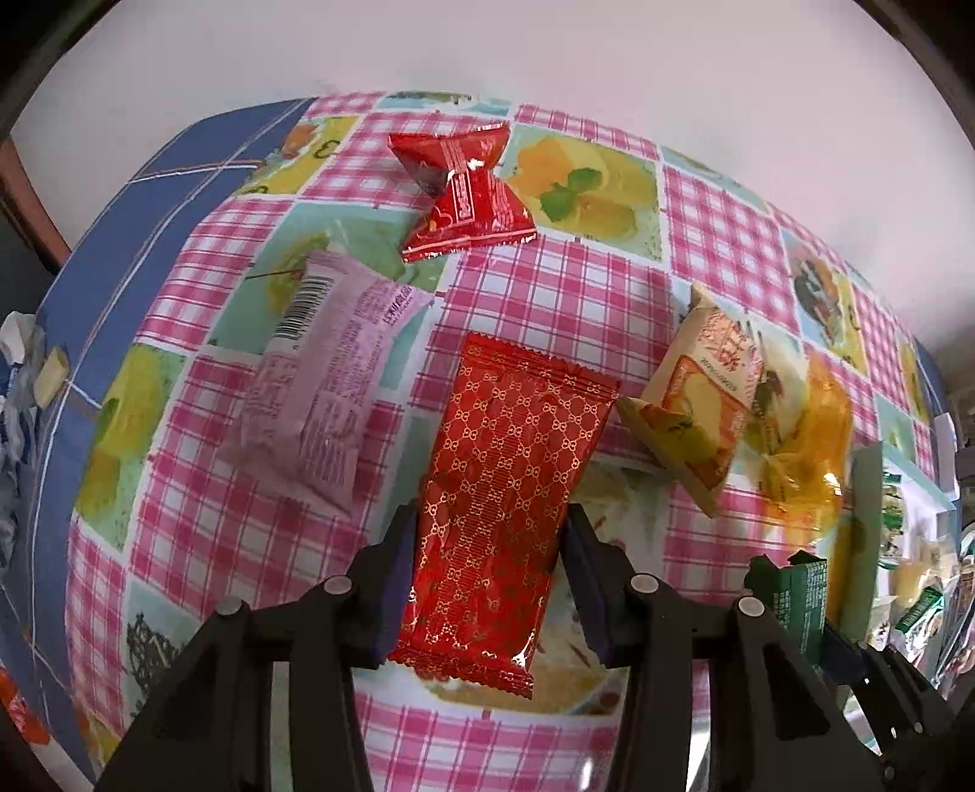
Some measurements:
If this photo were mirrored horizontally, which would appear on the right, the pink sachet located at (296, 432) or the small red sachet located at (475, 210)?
the pink sachet

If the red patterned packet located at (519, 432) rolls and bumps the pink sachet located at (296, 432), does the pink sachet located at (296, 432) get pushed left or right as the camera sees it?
left

